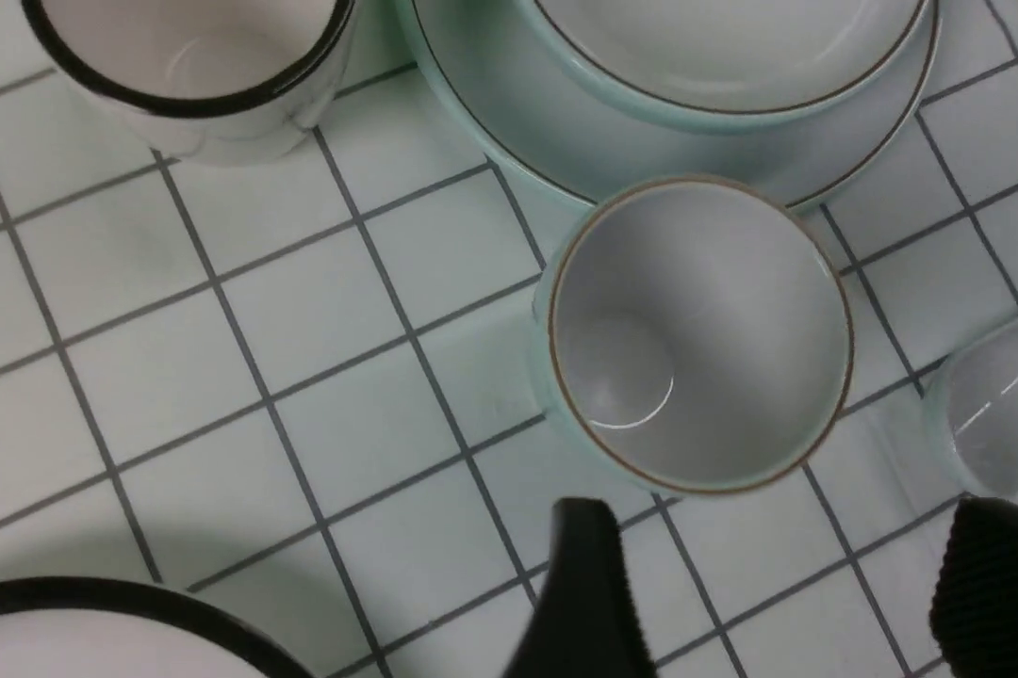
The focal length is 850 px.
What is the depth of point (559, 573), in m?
0.096
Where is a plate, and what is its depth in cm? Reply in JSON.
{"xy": [560, 137], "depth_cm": 26.5}
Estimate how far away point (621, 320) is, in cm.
26.9
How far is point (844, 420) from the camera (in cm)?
27.4
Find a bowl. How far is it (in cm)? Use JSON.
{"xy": [690, 356], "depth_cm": 26.0}
